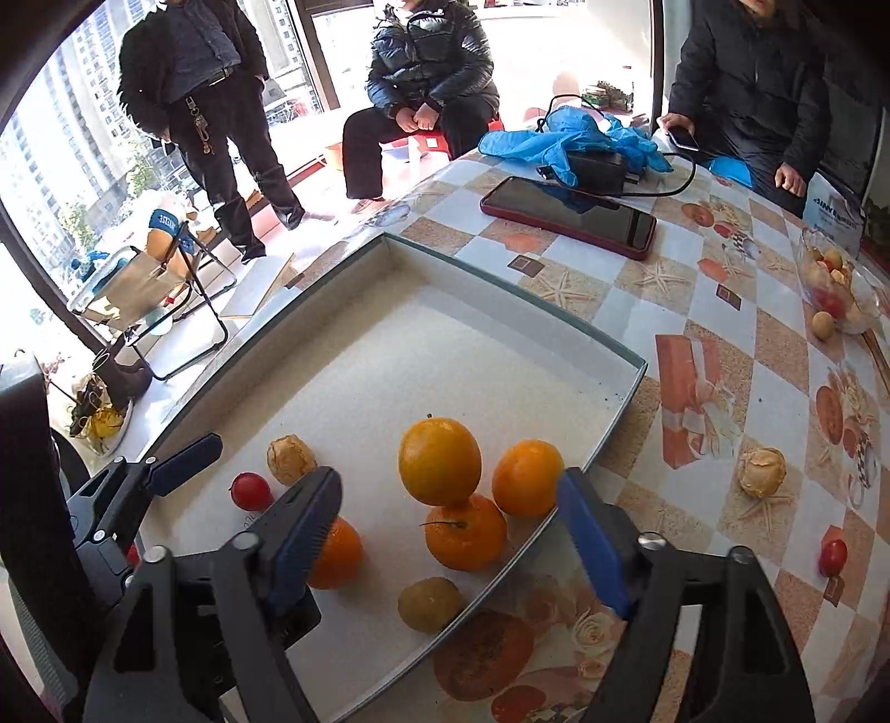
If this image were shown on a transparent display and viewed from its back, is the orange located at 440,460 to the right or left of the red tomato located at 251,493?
left

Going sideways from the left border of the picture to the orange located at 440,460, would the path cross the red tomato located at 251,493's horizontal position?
yes

